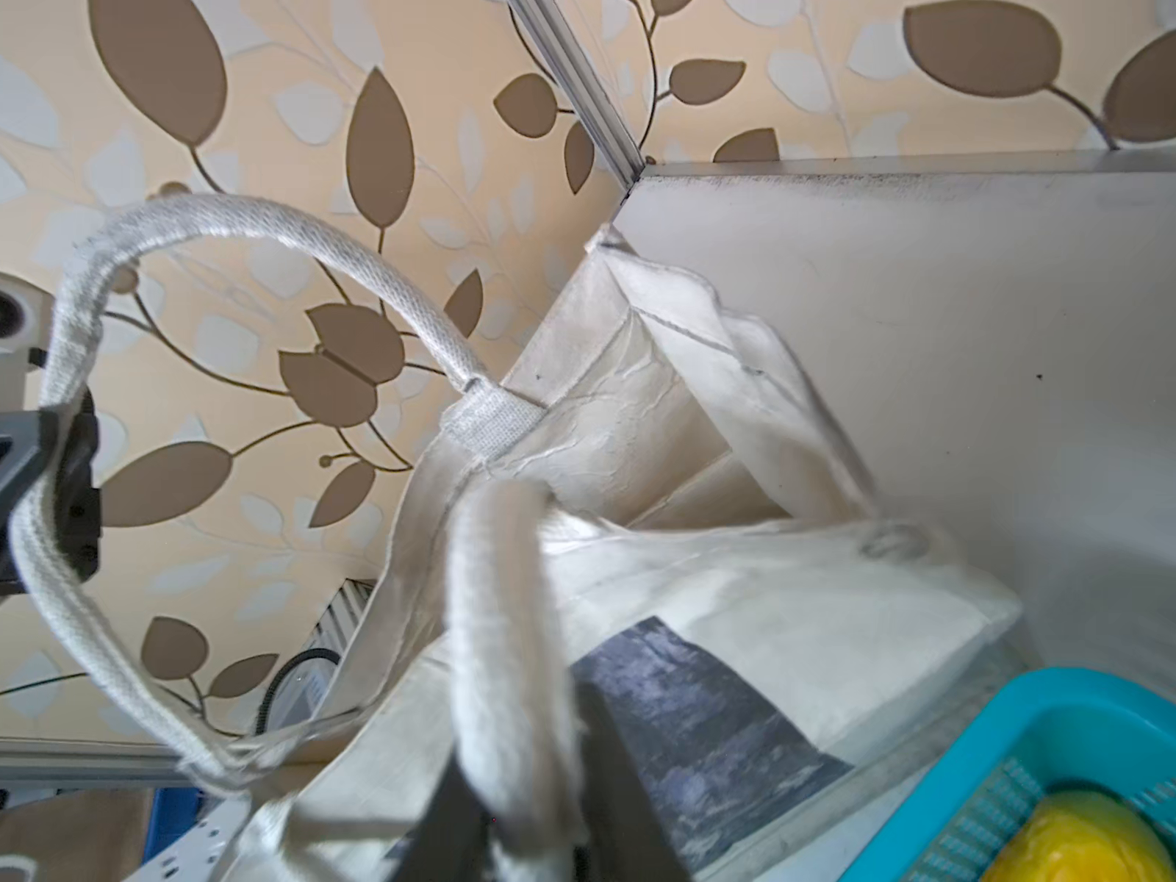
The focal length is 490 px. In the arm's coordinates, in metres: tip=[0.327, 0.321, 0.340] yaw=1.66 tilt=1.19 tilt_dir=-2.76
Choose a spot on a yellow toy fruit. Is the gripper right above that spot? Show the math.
Yellow toy fruit: pixel (1081, 840)
Spot straight below the gripper: (839, 780)
Error right in the image ≈ 0.097 m
Error up in the image ≈ -0.026 m
Image right, in the arm's axes = (cos(yaw), sin(yaw)) = (cos(1.66), sin(1.66)) = (-0.089, 0.996)
Image up, in the arm's axes = (-sin(yaw), cos(yaw)) = (-0.996, -0.089)
Move = error right × image right + error up × image up = 0.097 × (-0.089, 0.996) + (-0.026) × (-0.996, -0.089) = (0.017, 0.099) m
New position = tip + move = (0.327, 0.321) + (0.017, 0.099) = (0.344, 0.420) m
Length of the move = √(0.017² + 0.099²) = 0.100 m
Lined up (within 0.02 m)? 0.100 ≥ 0.02, so no
